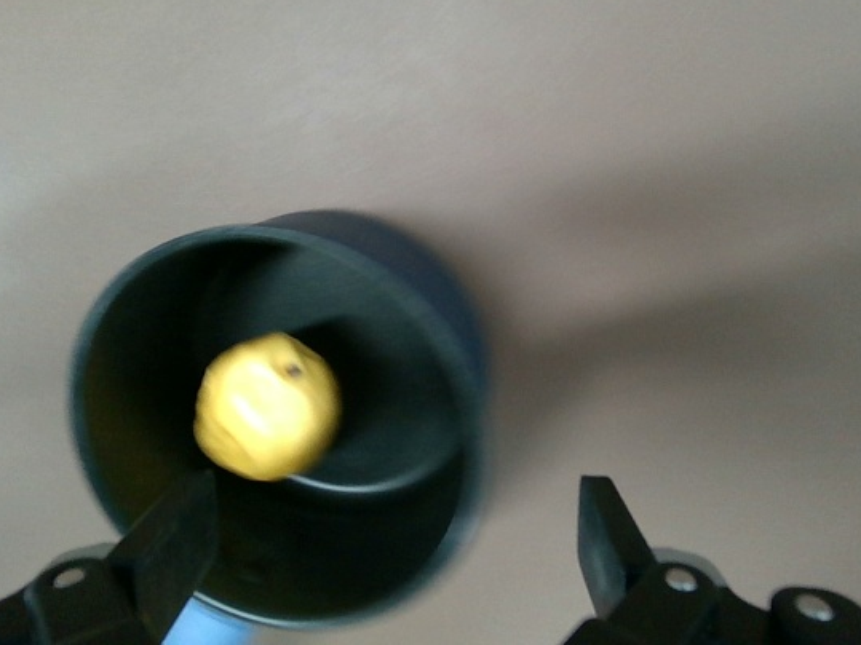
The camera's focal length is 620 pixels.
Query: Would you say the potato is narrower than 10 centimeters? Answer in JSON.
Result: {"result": true}
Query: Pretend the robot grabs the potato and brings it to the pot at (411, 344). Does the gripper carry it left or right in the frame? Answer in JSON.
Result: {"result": "right"}
